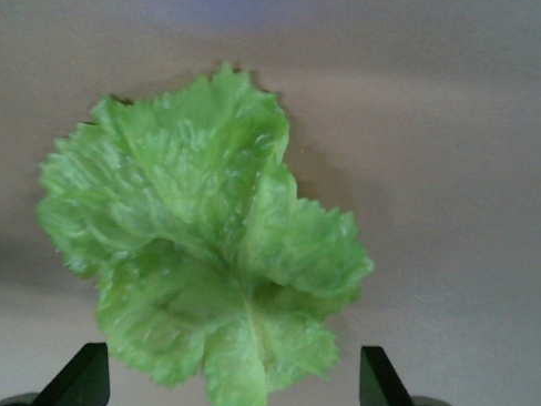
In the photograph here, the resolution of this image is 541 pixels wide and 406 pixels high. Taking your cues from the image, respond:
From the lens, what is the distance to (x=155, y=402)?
0.244m

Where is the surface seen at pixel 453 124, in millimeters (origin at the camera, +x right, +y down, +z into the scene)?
(63, -27, 146)

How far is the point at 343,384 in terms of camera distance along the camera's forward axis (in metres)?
0.229

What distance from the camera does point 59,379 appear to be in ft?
0.404

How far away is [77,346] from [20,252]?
6.3cm

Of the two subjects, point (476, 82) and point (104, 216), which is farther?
point (104, 216)

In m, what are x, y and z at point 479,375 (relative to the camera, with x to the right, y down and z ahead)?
(0.108, 0.089, 0.221)

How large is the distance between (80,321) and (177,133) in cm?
12.3

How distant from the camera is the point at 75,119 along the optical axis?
0.491 ft

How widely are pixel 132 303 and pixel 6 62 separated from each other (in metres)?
0.097

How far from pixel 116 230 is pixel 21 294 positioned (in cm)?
7.6

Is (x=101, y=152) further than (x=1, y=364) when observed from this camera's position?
No

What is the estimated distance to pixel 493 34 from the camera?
13.0cm

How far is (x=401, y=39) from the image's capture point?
0.132m

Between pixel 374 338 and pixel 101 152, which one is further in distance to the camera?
pixel 374 338

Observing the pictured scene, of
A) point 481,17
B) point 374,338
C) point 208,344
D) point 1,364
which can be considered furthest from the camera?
point 1,364

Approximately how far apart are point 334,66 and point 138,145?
0.069 m

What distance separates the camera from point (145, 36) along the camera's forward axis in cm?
13.3

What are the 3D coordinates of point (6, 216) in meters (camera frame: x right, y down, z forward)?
(-0.109, 0.006, 0.174)

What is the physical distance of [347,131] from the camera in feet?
0.489

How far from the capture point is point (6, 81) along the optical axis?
0.142m

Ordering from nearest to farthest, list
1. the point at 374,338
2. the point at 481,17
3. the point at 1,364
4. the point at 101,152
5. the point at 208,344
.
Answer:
the point at 481,17
the point at 101,152
the point at 208,344
the point at 374,338
the point at 1,364

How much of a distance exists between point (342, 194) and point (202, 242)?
5.6cm
